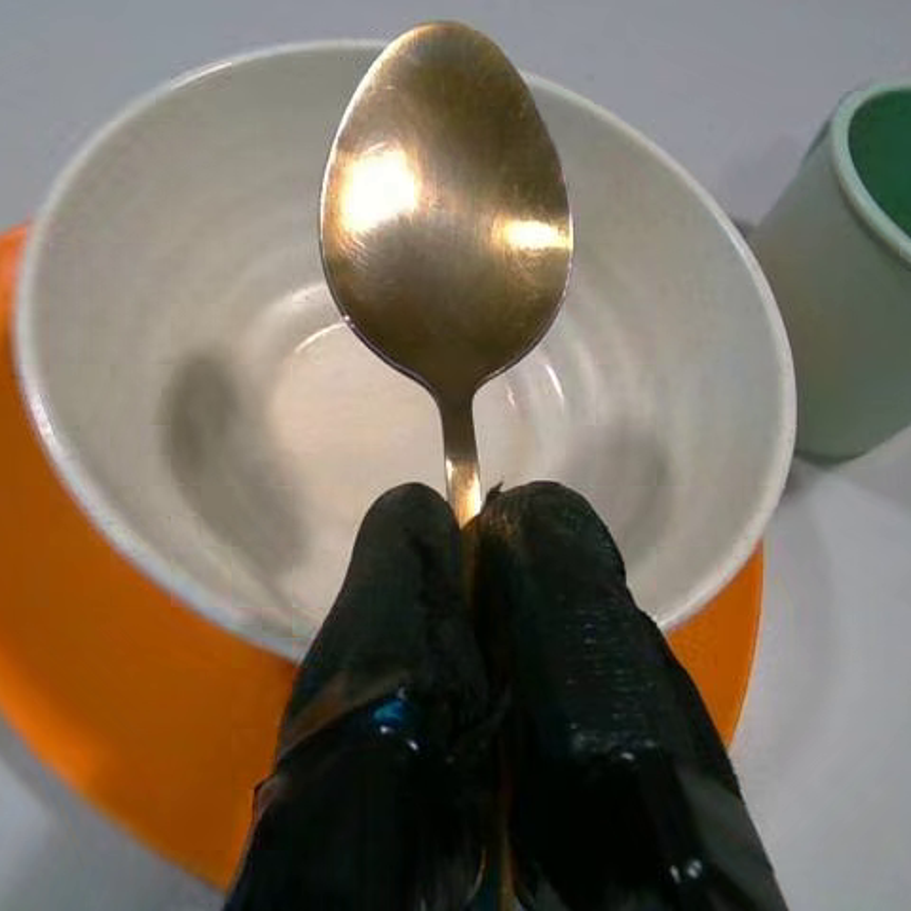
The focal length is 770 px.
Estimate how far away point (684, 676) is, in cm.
6.4
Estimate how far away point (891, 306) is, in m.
0.188
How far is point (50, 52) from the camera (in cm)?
26.6
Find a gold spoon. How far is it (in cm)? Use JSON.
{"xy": [450, 211], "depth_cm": 12.0}
